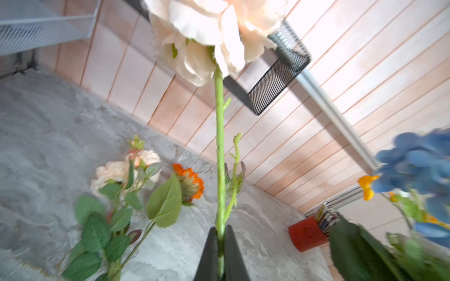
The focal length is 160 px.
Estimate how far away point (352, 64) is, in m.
0.434
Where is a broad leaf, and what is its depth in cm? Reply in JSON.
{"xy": [96, 235], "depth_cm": 24.2}
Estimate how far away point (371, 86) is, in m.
0.472
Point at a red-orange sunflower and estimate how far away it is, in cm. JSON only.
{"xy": [191, 183], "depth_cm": 36.2}
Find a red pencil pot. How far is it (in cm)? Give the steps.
Pixel: (307, 235)
Edges: (292, 241), (319, 228)
Size in pixels = √((319 − 292)² + (241 − 228)²) = 30 px
Physical size ≈ 11.1 cm
Depth = focal length × physical size ÷ size in pixels = 160 × 11.1 ÷ 30 = 59.2 cm
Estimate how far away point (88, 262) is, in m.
0.227
